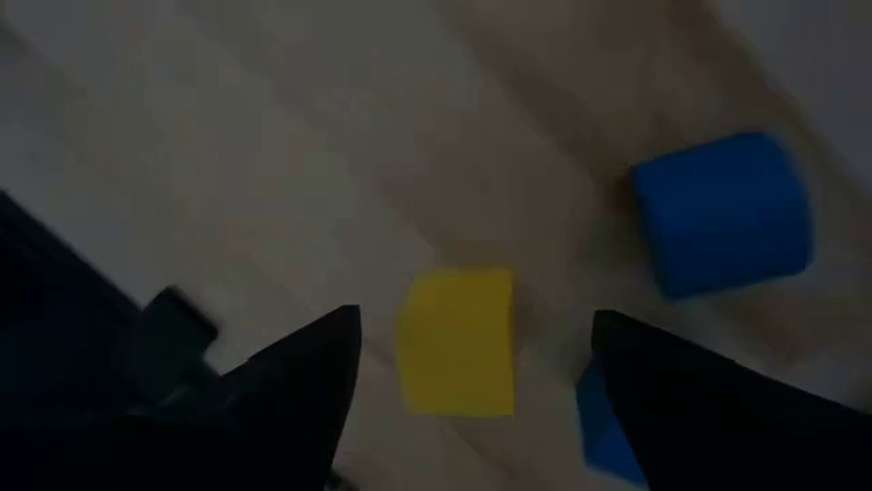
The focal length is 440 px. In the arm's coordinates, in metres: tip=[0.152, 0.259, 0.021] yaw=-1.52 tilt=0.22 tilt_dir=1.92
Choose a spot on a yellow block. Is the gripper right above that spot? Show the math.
Yellow block: at (458, 338)
Where the gripper would land: (487, 310)
Offset right in the image ≈ -0.006 m
Offset up in the image ≈ -0.008 m
Image right, in the arm's axes = (cos(yaw), sin(yaw)) = (cos(-1.52), sin(-1.52)) = (0.051, -0.999)
Image up, in the arm's axes = (-sin(yaw), cos(yaw)) = (0.999, 0.051)
Move = offset right * image right + offset up * image up = -0.006 * (0.051, -0.999) + (-0.008) * (0.999, 0.051) = (-0.008, 0.006) m
Target = tip + move = (0.152, 0.259) + (-0.008, 0.006) = (0.144, 0.265) m
Distance to move = sqrt((-0.008)^2 + 0.006^2) = 0.010 m
Lined up (within 0.02 m)? 0.010 < 0.02, so yes
